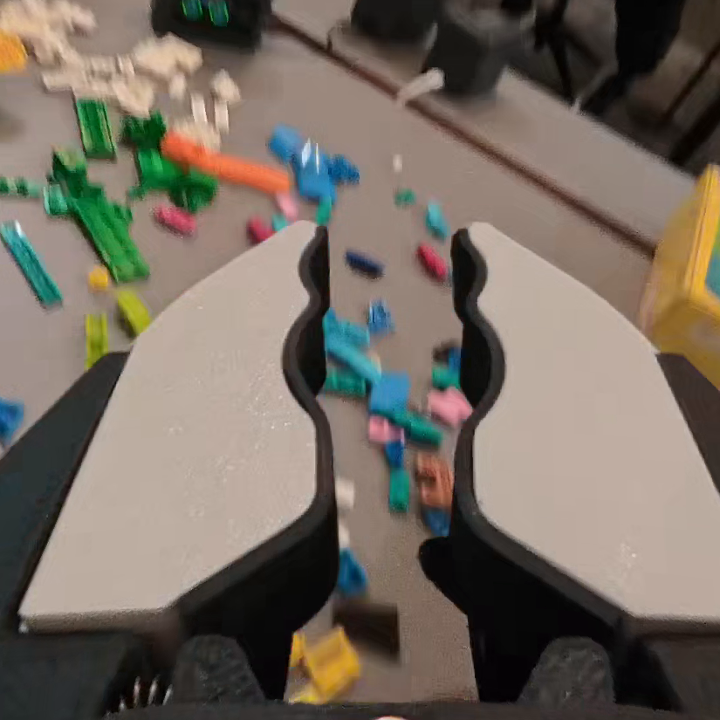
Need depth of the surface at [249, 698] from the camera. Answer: Relative to the camera, the surface at [249, 698] sits at a depth of 6.1 cm.
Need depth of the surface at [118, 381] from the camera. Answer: Relative to the camera, the surface at [118, 381] sits at a depth of 9.2 cm.
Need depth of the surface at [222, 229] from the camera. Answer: Relative to the camera, the surface at [222, 229] sits at a depth of 37.0 cm.
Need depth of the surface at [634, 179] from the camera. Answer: Relative to the camera, the surface at [634, 179] sits at a depth of 57.6 cm.
